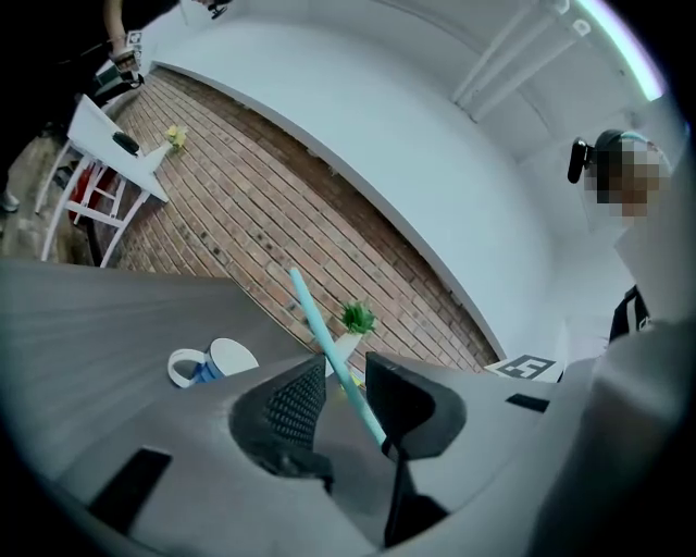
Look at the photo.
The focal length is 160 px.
Estimate depth: point (320,285).
(A) 713 millimetres (B) 504 millimetres
A
Estimate depth: point (220,172).
(A) 1345 millimetres (B) 631 millimetres (C) 296 millimetres (D) 2868 millimetres
B
Estimate depth: point (219,184).
(A) 921 millimetres (B) 630 millimetres
B
Estimate depth: point (275,201).
(A) 1185 millimetres (B) 688 millimetres (C) 232 millimetres (D) 399 millimetres
B
Estimate depth: point (467,171).
(A) 366 millimetres (B) 178 millimetres (C) 751 millimetres (D) 87 millimetres
C
Estimate depth: point (485,188).
(A) 1669 millimetres (B) 777 millimetres (C) 362 millimetres (D) 3583 millimetres
B
Is it more than 1000 millimetres from the camera to point (219,226)?
(A) Yes (B) No
B
